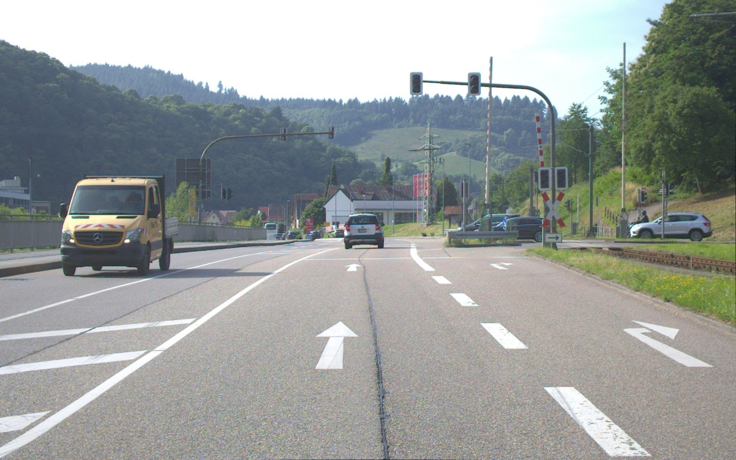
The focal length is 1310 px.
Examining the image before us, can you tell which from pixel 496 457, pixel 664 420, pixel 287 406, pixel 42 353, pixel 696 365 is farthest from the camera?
pixel 42 353

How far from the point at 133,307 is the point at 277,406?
9765 millimetres

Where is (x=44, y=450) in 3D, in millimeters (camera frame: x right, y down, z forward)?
(-1935, 1347, 7920)

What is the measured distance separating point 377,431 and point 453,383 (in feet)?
7.55

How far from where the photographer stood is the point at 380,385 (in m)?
11.0

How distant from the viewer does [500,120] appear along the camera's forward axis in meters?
62.0

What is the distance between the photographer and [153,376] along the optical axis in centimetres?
1122

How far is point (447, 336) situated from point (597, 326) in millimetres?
2272

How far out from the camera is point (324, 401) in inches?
395

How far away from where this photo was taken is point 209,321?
1685cm

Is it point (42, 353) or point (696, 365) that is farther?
point (42, 353)

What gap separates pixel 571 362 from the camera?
12.5 m

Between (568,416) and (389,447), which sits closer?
(389,447)

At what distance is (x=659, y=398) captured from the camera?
1022 cm

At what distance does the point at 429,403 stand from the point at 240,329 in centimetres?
610

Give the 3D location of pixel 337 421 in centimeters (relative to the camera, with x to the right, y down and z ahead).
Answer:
(-20, 136, 919)

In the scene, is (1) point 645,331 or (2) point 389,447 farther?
(1) point 645,331

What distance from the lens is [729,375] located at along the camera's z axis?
1150 centimetres

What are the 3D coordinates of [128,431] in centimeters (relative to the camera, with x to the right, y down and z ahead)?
(-156, 135, 868)

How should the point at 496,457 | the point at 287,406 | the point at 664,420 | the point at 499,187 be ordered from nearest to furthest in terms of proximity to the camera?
the point at 496,457 < the point at 664,420 < the point at 287,406 < the point at 499,187

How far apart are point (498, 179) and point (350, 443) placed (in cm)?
5395

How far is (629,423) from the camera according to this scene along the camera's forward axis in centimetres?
915

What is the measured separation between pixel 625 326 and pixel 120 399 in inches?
307
